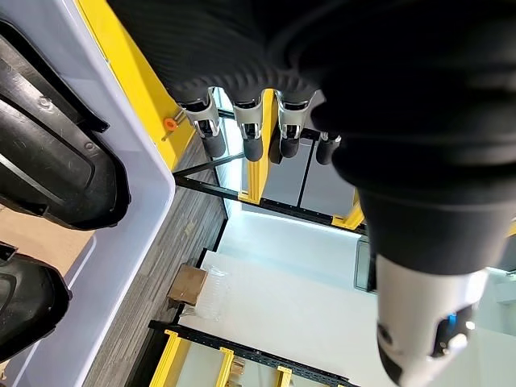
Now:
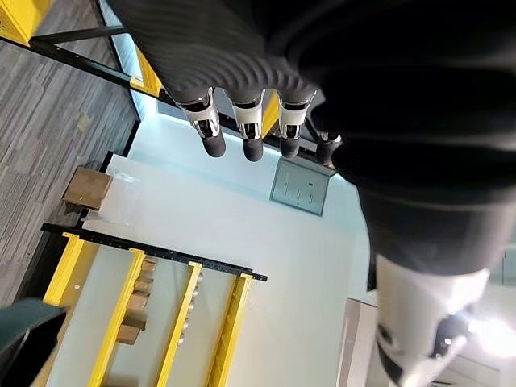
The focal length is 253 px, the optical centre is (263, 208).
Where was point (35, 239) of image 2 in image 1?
[142, 337]
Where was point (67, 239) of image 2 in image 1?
[167, 336]
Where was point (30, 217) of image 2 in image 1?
[142, 315]
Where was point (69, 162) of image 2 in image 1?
[176, 262]
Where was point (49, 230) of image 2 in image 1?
[154, 327]
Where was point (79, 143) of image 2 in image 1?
[184, 244]
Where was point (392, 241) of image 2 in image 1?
on the gripper
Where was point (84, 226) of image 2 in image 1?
[179, 322]
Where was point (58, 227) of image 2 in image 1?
[161, 324]
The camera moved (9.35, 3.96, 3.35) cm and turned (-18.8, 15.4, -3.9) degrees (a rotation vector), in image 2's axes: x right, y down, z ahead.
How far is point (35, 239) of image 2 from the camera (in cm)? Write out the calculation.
In image 1: (142, 337)
Lens distortion: small
Without the rotation = (142, 337) rotated by (18.8, -15.4, 3.9) degrees = (57, 247)
Shift in x = 57 − 35 = 22 px
Pixels from centre = 57 − 263 = -206 px
Depth = (focal length × move right − pixels from centre × move ahead) / shift = (253 × 9.35 − (-206) × 3.35) / 22 = (2365.55 − (-690.1)) / 22 = 3055.65 / 22 = 138.9 cm
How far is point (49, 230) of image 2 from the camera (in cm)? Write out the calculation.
In image 1: (154, 327)
Lens distortion: small
Without the rotation = (154, 327) rotated by (18.8, -15.4, 3.9) degrees = (70, 237)
Shift in x = 70 − 49 = 21 px
Pixels from centre = 70 − 263 = -193 px
Depth = (focal length × move right − pixels from centre × move ahead) / shift = (253 × 9.35 − (-193) × 3.35) / 21 = (2365.55 − (-646.55)) / 21 = 3012.1 / 21 = 143.4 cm
